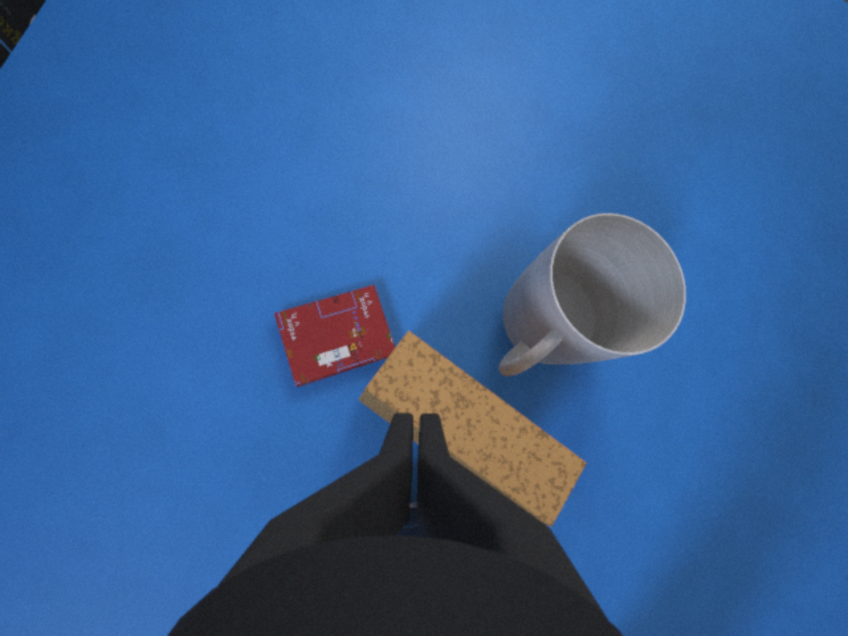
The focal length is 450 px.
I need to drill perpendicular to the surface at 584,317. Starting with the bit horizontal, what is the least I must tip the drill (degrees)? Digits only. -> 90
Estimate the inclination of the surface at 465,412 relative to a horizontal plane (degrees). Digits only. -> 0
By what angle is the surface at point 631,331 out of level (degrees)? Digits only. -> 88
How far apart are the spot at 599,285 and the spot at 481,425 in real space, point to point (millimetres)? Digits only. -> 229
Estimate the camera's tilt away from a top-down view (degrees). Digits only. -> 16
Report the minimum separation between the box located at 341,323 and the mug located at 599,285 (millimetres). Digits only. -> 82
